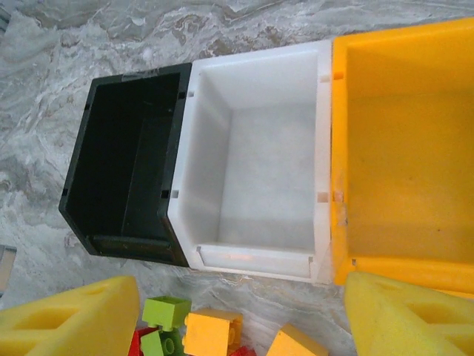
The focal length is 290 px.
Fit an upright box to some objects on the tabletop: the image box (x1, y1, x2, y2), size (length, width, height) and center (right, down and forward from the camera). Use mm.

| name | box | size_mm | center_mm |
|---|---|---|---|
| white plastic bin | [168, 41, 331, 282] | [175, 118, 79] | [21, -8, 251] |
| black plastic bin | [59, 63, 191, 266] | [174, 115, 79] | [-91, -8, 294] |

